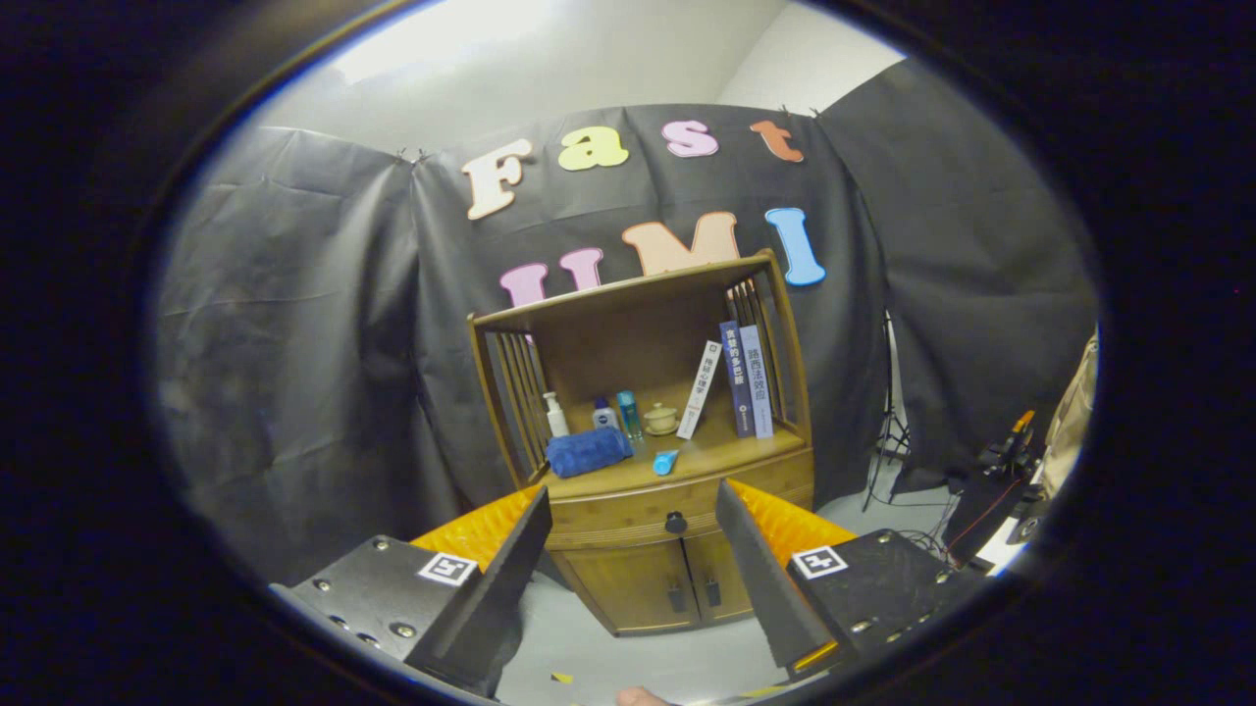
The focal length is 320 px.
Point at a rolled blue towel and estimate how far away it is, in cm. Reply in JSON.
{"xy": [587, 451], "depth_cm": 63.0}
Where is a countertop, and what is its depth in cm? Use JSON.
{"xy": [702, 456], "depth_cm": 60.0}
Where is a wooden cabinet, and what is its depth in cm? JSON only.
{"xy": [643, 461], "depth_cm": 63.8}
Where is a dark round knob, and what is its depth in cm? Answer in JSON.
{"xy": [675, 523], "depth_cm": 50.1}
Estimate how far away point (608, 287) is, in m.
0.51
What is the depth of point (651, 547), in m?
0.53
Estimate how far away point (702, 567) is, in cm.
52.6
